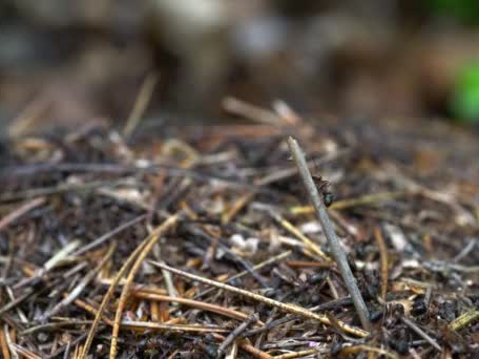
> How long do you think the twig at column 263, row 300 is? (in cm) Number only.
5.6
> Report the longest visible dimension of the vertical stick. (in cm) Number only.
4.9
